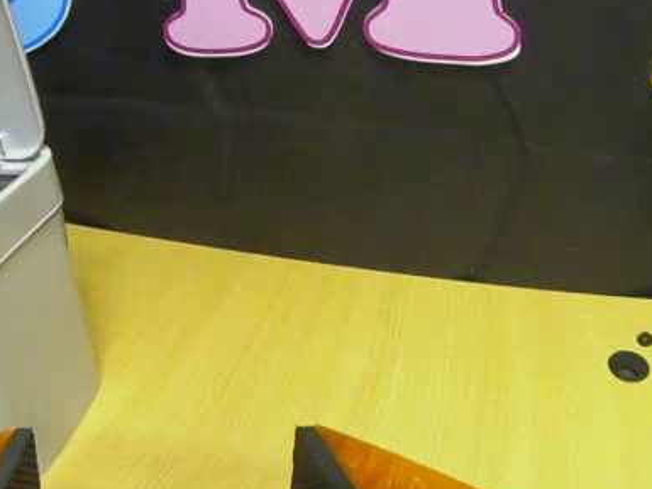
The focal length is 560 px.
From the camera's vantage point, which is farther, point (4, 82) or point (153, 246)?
point (153, 246)

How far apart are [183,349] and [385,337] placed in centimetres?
23.6

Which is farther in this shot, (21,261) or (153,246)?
(153,246)

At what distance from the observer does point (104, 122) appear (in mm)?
630

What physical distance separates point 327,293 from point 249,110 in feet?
0.920

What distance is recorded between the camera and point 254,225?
2.345ft

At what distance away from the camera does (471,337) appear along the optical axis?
639mm

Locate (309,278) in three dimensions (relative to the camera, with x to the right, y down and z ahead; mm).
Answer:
(-21, 51, 728)

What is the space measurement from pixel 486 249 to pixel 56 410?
0.524 meters

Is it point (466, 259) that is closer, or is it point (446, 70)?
point (446, 70)

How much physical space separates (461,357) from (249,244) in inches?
13.07

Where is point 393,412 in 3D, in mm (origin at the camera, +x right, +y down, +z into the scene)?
(80, 193, 540)

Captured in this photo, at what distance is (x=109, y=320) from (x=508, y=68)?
1.839ft

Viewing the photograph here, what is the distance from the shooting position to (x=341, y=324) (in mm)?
654

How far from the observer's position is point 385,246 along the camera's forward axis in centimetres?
69.3

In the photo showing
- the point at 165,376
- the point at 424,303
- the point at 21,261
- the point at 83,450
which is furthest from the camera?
the point at 424,303

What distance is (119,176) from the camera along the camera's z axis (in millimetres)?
698

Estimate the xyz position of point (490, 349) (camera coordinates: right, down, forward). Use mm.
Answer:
(203, 139, 622)

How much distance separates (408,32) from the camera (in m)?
0.476

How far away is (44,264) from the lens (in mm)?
381

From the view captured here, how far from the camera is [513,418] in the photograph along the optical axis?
1.743ft

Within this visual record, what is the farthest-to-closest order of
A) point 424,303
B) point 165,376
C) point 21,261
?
point 424,303
point 165,376
point 21,261

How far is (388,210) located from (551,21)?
312 mm
